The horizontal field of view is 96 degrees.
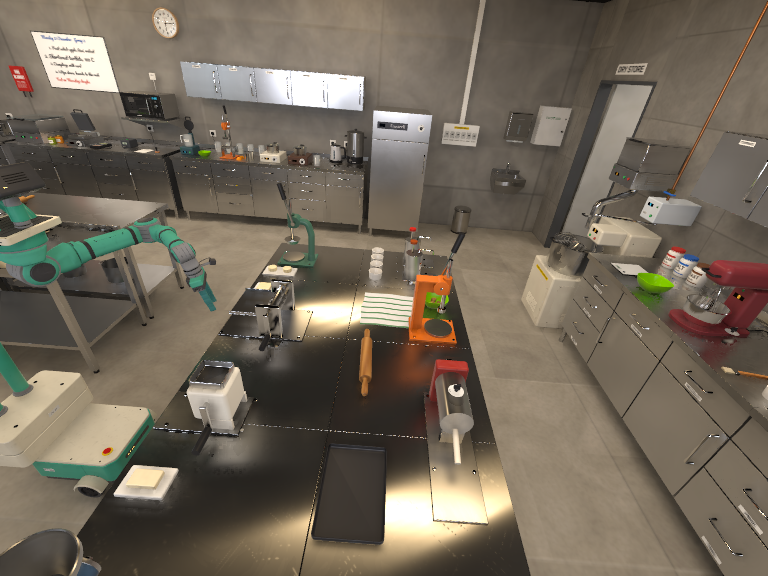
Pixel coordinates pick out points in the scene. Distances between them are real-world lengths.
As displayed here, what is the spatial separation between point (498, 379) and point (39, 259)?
272.7cm

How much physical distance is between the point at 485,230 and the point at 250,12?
4.199 m

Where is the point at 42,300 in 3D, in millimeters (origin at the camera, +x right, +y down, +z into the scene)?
(-2728, 100, 2756)

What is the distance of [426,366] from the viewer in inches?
60.36

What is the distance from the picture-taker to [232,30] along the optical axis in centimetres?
425.8

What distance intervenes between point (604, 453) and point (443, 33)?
4.656 metres

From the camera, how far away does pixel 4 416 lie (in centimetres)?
168.6

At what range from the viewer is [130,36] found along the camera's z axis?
4.330m

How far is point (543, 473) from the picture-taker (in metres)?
2.075

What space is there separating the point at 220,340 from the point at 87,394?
1.103 metres

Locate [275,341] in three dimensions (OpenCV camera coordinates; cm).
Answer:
(-50.4, 24.8, 160.2)

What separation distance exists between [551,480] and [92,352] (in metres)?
3.127

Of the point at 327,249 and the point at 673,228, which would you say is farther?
the point at 673,228

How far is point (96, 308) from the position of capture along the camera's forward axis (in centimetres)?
271.9

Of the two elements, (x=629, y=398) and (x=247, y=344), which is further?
(x=629, y=398)

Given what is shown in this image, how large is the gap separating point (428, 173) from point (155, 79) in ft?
12.642

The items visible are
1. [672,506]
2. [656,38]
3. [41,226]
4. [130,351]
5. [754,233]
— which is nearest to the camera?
[41,226]

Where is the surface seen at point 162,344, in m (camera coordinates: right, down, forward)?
(-1.778, 0.454, 2.770)

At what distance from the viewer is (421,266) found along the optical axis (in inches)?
91.52

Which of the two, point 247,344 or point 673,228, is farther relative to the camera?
point 673,228

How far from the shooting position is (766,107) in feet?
7.059

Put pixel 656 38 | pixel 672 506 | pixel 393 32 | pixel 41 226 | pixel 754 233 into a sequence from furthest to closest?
pixel 393 32 > pixel 656 38 > pixel 754 233 > pixel 672 506 > pixel 41 226

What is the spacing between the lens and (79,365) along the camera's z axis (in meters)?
2.526
